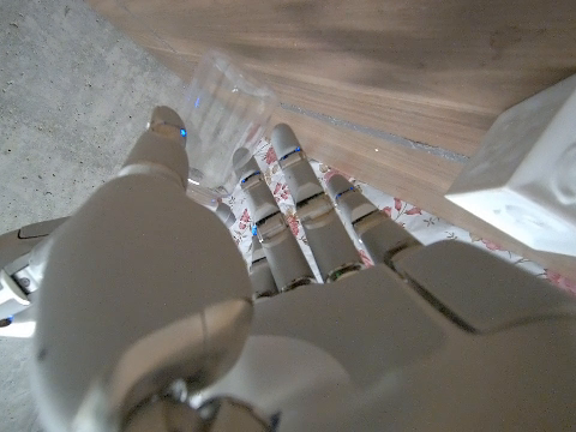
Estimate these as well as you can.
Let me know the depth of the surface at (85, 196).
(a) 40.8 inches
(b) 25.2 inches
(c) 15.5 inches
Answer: (b) 25.2 inches
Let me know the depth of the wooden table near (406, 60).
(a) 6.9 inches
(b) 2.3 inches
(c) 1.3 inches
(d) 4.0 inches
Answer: (a) 6.9 inches
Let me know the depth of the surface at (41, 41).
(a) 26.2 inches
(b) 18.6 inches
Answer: (b) 18.6 inches
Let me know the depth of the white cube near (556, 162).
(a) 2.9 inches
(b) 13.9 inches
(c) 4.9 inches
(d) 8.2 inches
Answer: (c) 4.9 inches
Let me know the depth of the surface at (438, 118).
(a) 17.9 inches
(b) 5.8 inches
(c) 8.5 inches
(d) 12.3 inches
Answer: (c) 8.5 inches
